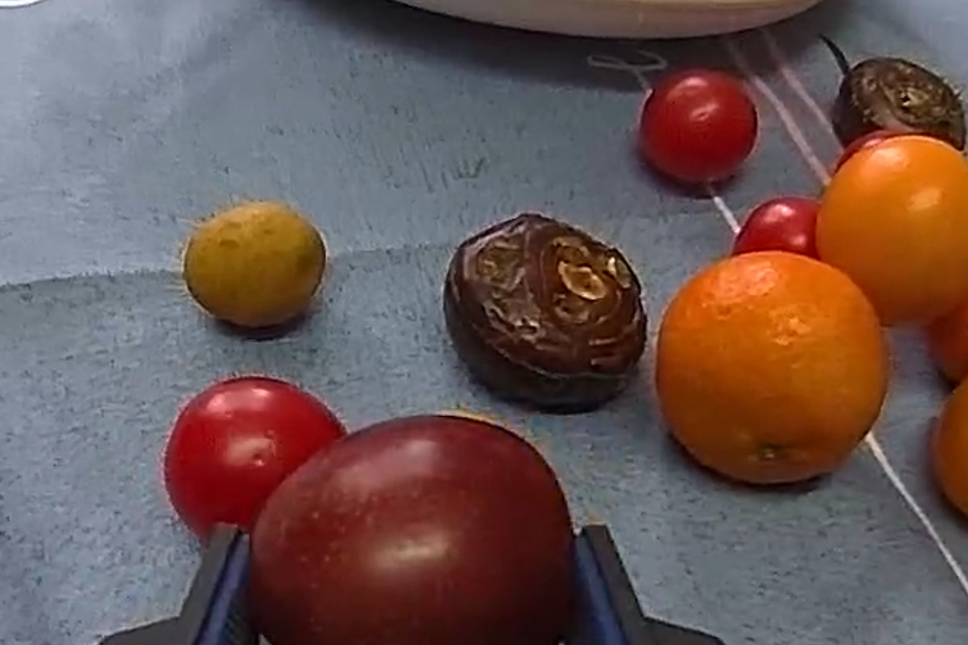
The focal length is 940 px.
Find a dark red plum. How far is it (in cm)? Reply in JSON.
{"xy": [412, 564], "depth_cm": 9.9}
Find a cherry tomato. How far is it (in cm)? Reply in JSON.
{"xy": [776, 225], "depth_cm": 19.4}
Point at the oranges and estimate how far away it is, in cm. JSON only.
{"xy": [904, 225], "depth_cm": 16.2}
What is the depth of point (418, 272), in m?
0.210
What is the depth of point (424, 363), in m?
0.193
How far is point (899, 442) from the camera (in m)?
0.185
